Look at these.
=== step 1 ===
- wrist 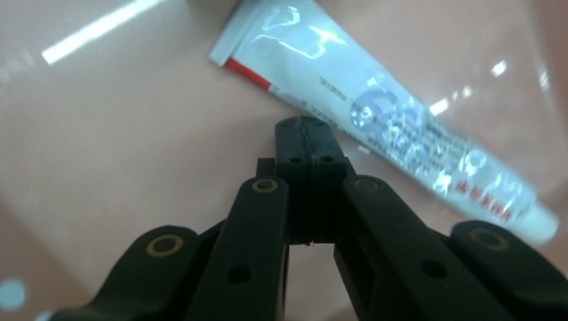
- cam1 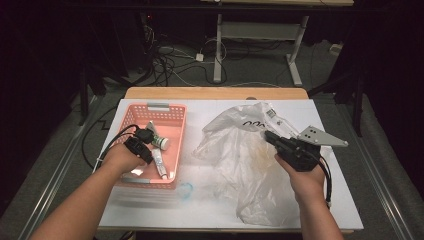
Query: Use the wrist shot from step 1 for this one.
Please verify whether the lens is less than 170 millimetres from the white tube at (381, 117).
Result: Yes.
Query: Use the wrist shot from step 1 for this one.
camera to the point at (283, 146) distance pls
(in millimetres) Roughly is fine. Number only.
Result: 84
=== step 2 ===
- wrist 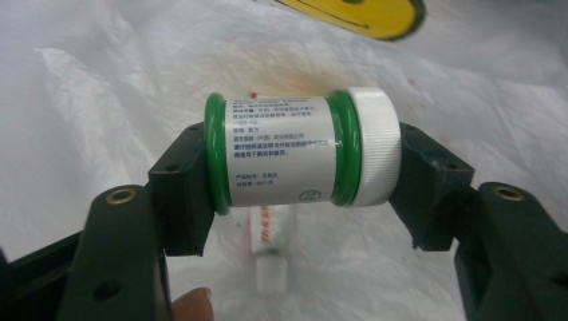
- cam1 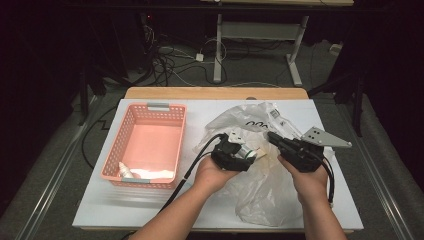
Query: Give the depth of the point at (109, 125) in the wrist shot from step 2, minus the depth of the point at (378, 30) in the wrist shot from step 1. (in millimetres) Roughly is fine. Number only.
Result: 82
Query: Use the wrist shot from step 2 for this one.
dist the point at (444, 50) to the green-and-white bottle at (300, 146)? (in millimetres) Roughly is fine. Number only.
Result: 249
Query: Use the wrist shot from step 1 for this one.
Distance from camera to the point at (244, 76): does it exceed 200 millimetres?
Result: No.
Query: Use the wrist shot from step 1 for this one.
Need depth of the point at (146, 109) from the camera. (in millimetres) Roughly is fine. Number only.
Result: 99
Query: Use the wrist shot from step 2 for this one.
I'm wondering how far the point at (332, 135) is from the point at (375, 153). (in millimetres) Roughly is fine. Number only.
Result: 13
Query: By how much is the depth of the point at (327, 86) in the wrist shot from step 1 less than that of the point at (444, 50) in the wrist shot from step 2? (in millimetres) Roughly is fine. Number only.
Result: 162
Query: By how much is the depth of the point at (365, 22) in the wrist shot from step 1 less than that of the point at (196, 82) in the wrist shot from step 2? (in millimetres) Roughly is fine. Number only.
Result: 110
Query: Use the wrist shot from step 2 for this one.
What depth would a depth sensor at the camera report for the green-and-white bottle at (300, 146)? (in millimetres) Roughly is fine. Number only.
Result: 80
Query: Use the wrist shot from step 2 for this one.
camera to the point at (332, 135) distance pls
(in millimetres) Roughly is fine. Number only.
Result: 81
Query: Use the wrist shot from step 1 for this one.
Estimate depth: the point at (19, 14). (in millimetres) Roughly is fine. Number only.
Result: 89
